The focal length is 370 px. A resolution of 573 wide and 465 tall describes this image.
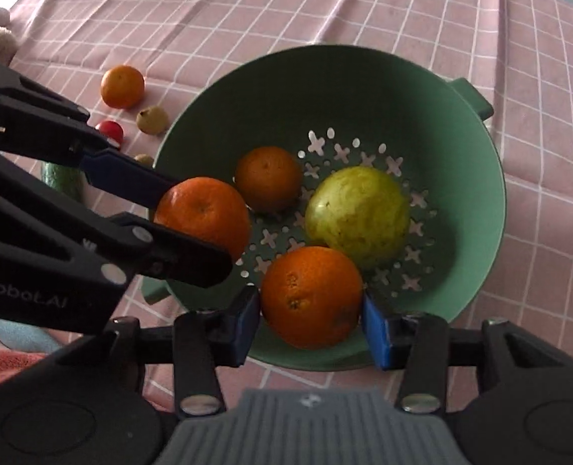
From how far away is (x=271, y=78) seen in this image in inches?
9.28

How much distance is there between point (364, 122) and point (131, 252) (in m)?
0.213

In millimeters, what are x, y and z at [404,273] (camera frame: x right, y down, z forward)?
(79, 29, 244)

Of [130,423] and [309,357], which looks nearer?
[130,423]

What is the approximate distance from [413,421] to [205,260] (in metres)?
0.094

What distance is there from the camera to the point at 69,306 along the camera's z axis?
0.072 meters

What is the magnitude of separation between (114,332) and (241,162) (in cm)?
18.5

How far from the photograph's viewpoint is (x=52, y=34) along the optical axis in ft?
1.389

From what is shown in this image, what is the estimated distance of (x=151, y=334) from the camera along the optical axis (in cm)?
9.2

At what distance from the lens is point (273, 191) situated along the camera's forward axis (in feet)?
0.796

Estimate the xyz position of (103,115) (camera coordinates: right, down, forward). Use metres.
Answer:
(-0.187, -0.114, 0.334)

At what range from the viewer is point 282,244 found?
0.261m

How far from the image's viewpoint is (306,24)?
0.344m

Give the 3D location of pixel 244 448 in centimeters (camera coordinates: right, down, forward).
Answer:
(-0.7, 3.2, 4.8)

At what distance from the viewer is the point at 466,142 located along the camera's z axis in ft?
0.658

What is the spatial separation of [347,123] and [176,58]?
201mm

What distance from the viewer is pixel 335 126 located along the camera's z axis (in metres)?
0.274

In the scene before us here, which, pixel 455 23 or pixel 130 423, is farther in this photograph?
pixel 455 23

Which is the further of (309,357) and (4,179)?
(309,357)

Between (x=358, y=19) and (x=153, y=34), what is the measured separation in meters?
0.234

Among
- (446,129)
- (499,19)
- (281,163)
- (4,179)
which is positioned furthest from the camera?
(499,19)

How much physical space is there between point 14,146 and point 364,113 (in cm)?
22.3

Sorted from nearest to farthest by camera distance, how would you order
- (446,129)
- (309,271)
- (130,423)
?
(130,423) < (309,271) < (446,129)
